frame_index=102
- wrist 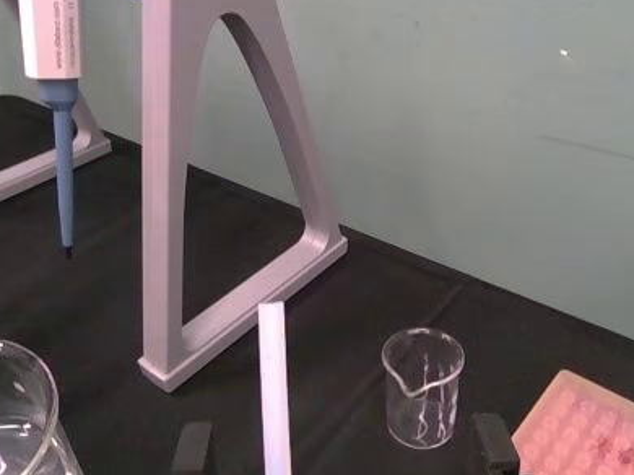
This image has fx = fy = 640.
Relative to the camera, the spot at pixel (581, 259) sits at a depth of 68 centimeters.
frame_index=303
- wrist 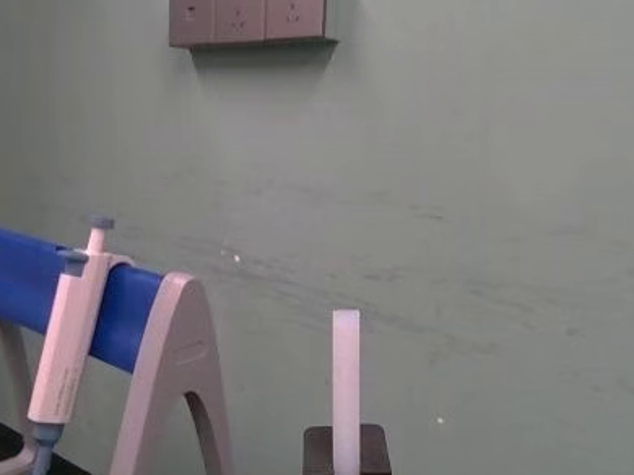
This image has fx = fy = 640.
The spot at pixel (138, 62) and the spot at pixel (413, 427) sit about 65 centimeters from each other.
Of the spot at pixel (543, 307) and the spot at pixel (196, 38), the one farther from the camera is the spot at pixel (196, 38).
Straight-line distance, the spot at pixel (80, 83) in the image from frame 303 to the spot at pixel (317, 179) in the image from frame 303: 50 centimeters.
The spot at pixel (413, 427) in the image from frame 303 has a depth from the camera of 75 centimeters.
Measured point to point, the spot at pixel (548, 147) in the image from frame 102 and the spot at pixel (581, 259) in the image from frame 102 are 13 centimeters apart.
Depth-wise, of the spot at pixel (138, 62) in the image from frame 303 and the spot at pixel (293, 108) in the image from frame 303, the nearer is the spot at pixel (293, 108) in the image from frame 303.
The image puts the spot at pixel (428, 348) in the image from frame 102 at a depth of 33 centimeters.
